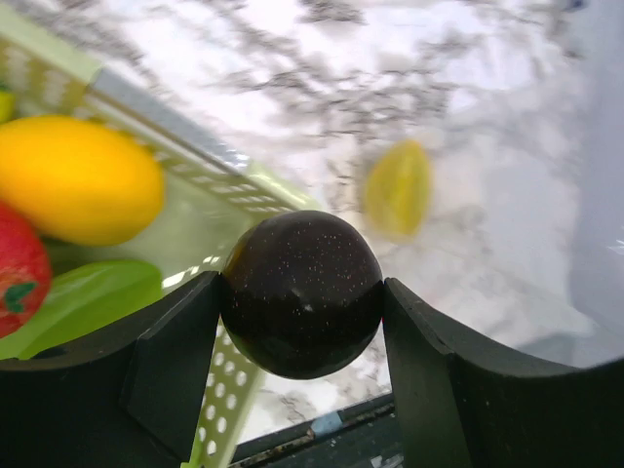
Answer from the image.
Query: distance from camera to the yellow fruit at 79,179, in centimeters? Format: JSON
Result: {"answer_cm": 17.9}
Query: Pixel 495,180 is how far from the camera, in centimeters? Format: JSON
Result: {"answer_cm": 51.2}
Query: How far is pixel 490,26 from me, looking through this camera, in centimeters? Format: JSON
Result: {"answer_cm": 46.7}
